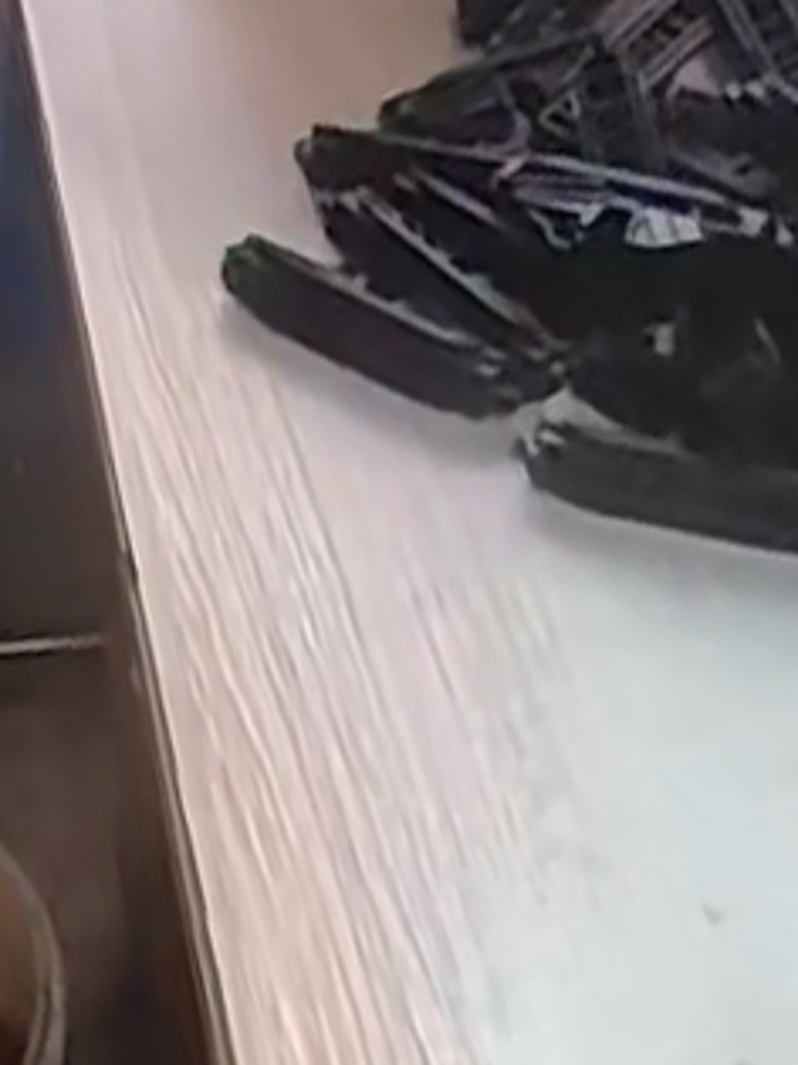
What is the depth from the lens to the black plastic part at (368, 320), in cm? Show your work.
Edge pixels: (222, 255), (534, 403)
True size across the view: about 8.3 cm
Size in pixels = sqrt((534 - 222)^2 + (403 - 255)^2) = 345 px
Focal length: about 2030 px
Depth = focal length * true size / size in pixels = 2030 * 8.3 / 345 = 48.8 cm
